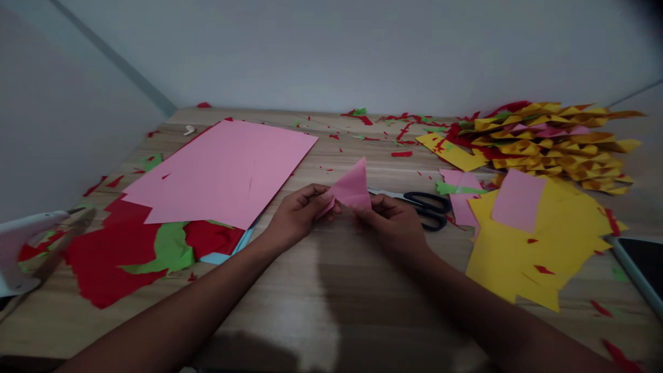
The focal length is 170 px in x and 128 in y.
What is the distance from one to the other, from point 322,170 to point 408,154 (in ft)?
0.630

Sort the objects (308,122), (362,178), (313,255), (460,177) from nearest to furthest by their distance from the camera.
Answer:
(362,178) < (313,255) < (460,177) < (308,122)

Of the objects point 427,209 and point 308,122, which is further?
point 308,122

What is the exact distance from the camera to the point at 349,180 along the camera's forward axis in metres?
0.208

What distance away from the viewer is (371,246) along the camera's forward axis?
0.843ft

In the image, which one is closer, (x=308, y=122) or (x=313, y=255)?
(x=313, y=255)

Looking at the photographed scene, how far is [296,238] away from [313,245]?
5.7 cm

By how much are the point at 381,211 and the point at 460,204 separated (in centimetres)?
16.3

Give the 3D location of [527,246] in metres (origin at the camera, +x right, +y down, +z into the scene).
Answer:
(0.296, 0.120, 0.262)

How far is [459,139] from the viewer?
0.401 m

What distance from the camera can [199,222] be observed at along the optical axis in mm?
254

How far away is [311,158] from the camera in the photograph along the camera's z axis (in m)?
0.359

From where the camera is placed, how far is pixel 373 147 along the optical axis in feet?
1.257

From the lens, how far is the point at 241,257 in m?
0.185

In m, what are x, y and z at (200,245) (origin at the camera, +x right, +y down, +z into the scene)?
(-0.190, 0.113, 0.241)

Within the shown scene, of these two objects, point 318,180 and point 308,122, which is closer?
point 318,180

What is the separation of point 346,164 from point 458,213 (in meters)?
0.227

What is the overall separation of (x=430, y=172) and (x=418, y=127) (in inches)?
6.95

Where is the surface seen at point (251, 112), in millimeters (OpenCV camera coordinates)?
(-212, -262, 450)

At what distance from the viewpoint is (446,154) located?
373 mm

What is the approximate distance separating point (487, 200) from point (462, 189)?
0.046 metres

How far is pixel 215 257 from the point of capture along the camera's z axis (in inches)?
9.39

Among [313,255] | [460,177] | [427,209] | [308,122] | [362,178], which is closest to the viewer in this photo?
[362,178]
